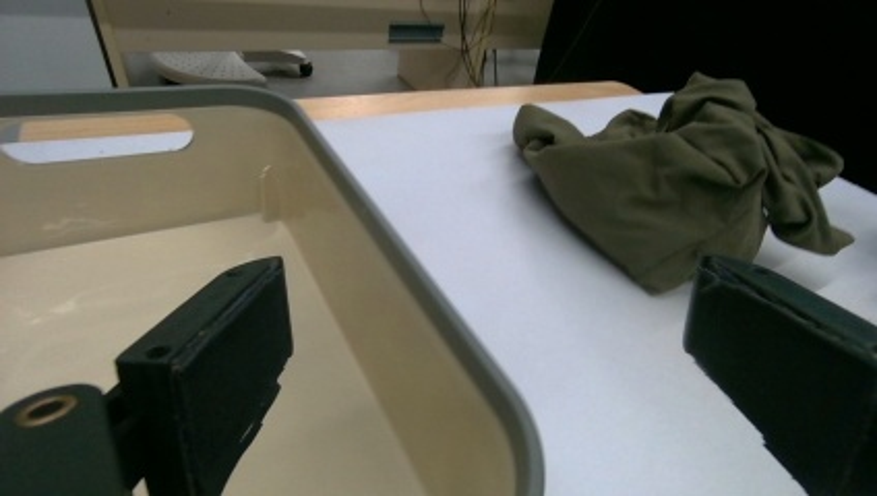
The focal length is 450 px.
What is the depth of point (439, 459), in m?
0.175
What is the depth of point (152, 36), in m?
1.187
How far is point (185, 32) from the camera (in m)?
1.223
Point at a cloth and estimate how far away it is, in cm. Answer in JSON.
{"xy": [675, 184], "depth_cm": 28.9}
